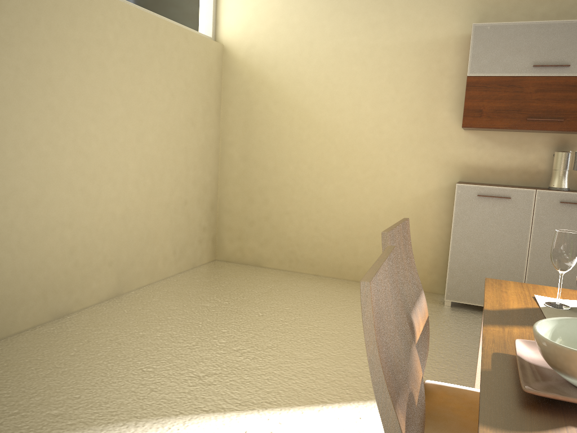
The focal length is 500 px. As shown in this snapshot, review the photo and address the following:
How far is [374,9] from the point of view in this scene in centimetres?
441

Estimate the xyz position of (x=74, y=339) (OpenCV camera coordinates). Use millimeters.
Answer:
(-1304, 749, 3039)

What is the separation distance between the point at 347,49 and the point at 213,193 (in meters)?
1.92

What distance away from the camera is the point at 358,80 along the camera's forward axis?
14.9ft

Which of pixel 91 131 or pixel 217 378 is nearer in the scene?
pixel 217 378

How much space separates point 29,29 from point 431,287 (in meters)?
3.65

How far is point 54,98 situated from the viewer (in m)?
3.16

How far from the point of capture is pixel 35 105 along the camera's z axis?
3031mm

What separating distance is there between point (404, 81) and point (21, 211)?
3181 mm

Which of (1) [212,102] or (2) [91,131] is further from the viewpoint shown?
(1) [212,102]

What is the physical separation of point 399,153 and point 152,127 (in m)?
2.15

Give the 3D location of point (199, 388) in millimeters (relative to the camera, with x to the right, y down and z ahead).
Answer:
(-451, 869, 2522)

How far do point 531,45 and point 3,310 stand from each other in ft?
13.1

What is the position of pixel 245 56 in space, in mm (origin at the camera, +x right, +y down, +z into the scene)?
(-425, -1573, 4921)

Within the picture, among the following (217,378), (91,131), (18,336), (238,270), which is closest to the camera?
(217,378)

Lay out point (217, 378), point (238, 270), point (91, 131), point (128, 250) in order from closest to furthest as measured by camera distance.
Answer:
point (217, 378) → point (91, 131) → point (128, 250) → point (238, 270)

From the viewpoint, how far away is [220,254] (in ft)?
17.3

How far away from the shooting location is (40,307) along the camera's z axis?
322cm

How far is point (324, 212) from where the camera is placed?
4789 millimetres

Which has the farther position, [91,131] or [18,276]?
[91,131]

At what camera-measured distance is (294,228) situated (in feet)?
16.1

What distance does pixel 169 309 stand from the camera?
3669mm

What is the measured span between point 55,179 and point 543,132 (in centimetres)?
360
